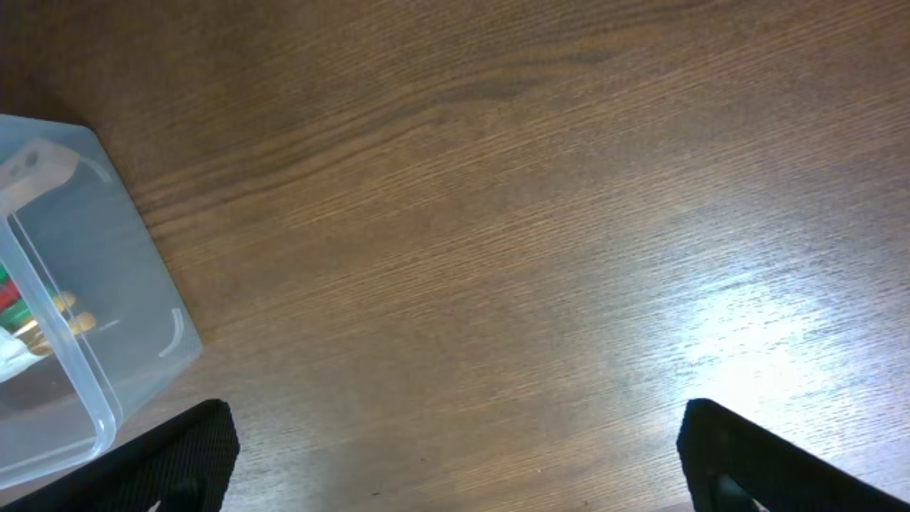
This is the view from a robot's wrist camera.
### How far ahead of your fingertips is the container at [100, 339], counting only the way the gripper faces? I need it in centimeters. Round it. Answer in a sentence.
The approach depth from the fingertips to the container at [100, 339] is about 12 cm.

### Tell me which way, left or right, the TCP should go for the container at [100, 339]. Answer in a sentence.
In this image, the container at [100, 339] sits on the gripper's left.

